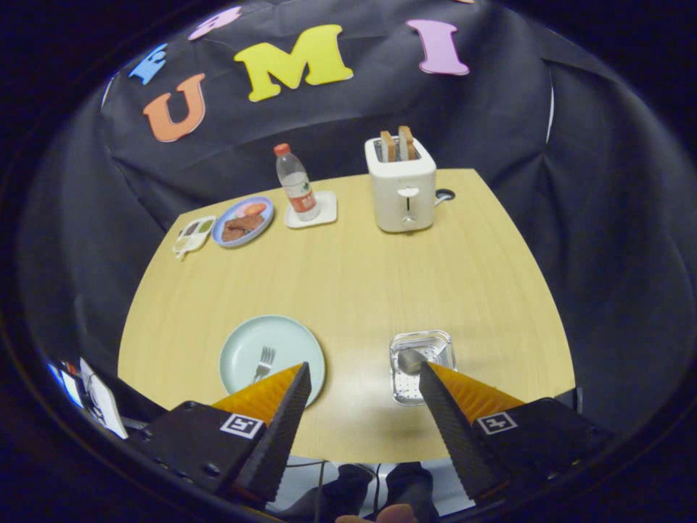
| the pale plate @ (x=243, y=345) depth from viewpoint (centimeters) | 36.7 |
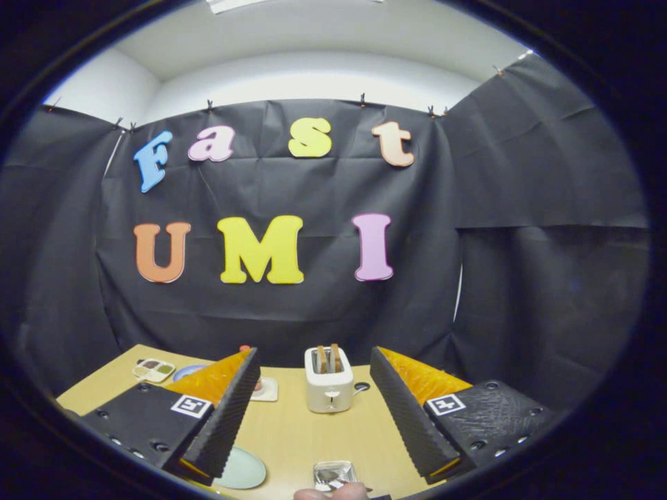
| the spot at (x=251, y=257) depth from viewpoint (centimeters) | 84.6 |
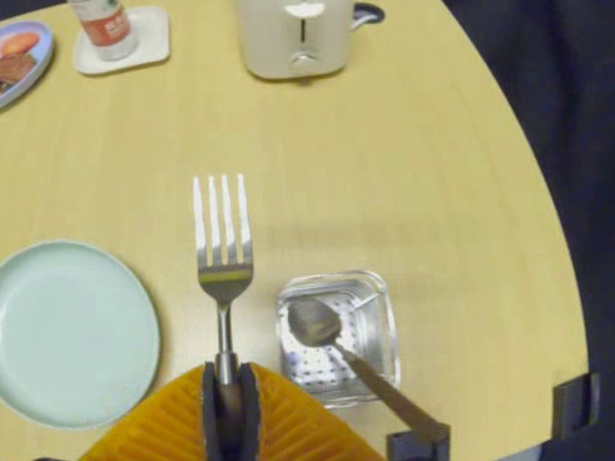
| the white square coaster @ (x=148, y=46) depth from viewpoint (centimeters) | 45.2 |
